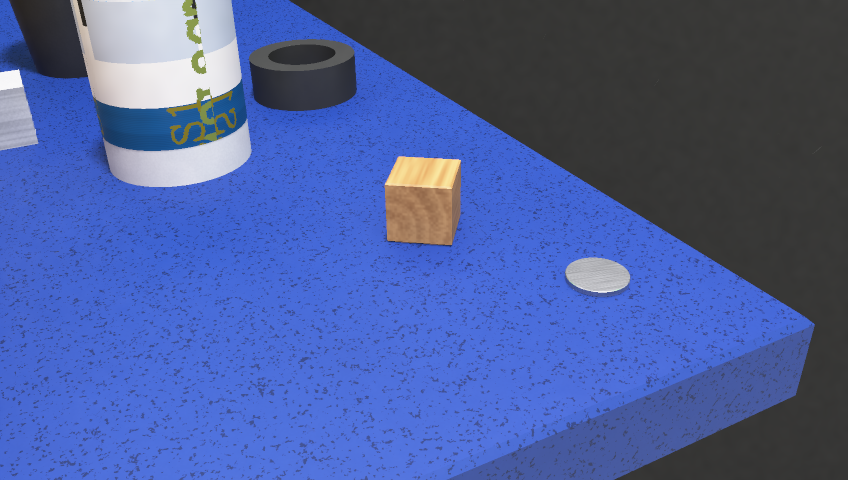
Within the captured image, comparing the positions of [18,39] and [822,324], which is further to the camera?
[822,324]

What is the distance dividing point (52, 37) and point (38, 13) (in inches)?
0.51

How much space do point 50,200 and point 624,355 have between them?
21.5cm

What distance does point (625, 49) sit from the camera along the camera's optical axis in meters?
0.723

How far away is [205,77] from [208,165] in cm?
3.4

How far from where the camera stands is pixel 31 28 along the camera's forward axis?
0.410 metres

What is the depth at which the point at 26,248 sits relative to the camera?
271 mm

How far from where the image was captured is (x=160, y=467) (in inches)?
7.26

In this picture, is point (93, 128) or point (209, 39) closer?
point (209, 39)

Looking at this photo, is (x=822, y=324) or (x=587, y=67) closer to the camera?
(x=822, y=324)

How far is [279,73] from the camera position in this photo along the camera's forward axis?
0.368 m

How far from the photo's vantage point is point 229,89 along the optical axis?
308 millimetres

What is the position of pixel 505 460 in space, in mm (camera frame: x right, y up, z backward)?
(19, -51, -189)

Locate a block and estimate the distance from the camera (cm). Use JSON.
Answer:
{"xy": [423, 200], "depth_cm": 26.0}

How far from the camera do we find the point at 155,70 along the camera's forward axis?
0.287m

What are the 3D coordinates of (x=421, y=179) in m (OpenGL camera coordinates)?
(-0.001, 0.019, -0.261)

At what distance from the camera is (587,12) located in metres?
0.756

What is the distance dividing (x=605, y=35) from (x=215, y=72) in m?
0.520
